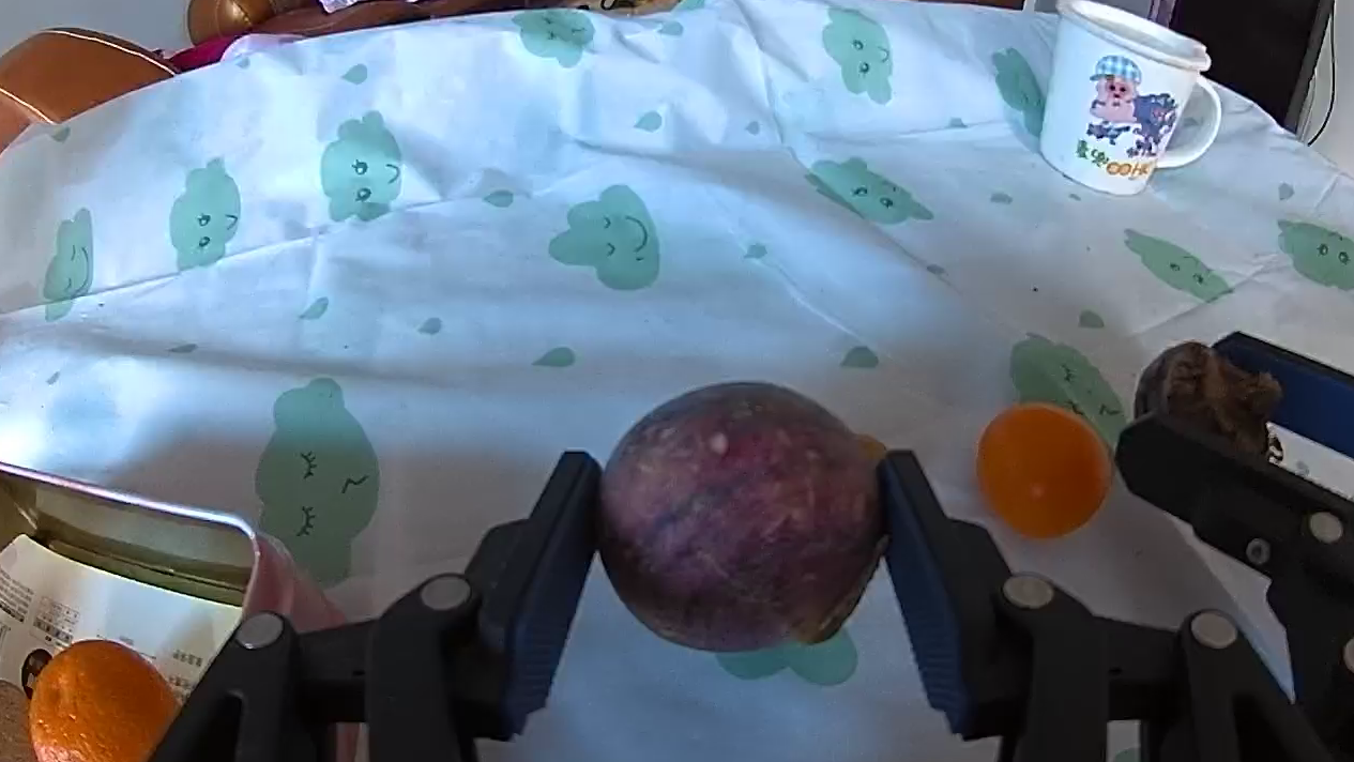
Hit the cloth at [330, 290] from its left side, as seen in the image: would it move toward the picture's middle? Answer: Yes.
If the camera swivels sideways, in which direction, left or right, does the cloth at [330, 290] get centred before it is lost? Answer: Left.
